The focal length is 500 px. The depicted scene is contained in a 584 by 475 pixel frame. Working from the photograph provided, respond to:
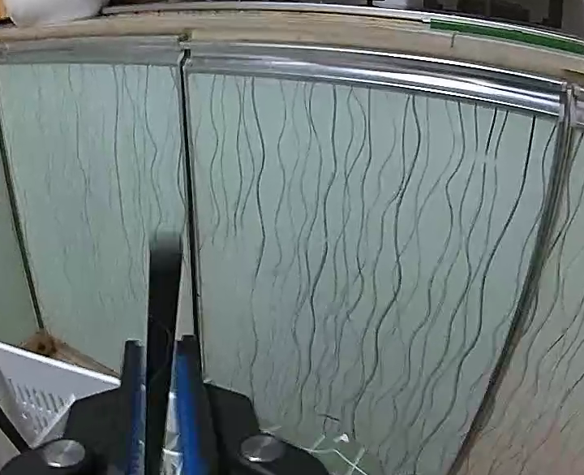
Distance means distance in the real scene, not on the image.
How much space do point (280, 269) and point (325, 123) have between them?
205mm

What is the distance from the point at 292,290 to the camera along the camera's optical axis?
65.4cm

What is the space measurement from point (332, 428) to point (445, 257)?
335 millimetres

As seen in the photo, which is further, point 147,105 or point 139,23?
point 147,105

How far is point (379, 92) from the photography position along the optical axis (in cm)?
49.6

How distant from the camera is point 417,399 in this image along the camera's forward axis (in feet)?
2.05

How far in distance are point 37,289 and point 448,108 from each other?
0.90 m

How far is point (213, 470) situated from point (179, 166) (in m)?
0.61

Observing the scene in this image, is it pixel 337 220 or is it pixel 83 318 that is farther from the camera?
pixel 83 318

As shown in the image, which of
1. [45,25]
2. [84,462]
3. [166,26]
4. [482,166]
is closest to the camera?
[84,462]

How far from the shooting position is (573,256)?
0.45m

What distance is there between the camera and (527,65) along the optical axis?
418 millimetres

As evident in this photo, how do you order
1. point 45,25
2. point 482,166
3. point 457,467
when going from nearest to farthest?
point 482,166 < point 457,467 < point 45,25

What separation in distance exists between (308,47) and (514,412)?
19.07 inches

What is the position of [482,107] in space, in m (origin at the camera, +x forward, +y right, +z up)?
(0.454, 0.192, 0.122)

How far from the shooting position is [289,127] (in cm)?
56.0

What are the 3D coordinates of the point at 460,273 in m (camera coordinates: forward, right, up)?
(0.532, 0.189, -0.038)

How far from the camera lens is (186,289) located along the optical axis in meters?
0.75

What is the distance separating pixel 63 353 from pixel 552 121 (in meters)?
1.06

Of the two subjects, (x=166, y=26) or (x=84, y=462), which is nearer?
(x=84, y=462)

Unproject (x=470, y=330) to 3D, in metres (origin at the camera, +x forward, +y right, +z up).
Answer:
(0.550, 0.213, -0.105)

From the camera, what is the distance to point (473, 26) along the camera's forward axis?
1.575 ft

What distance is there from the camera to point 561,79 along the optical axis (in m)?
0.41
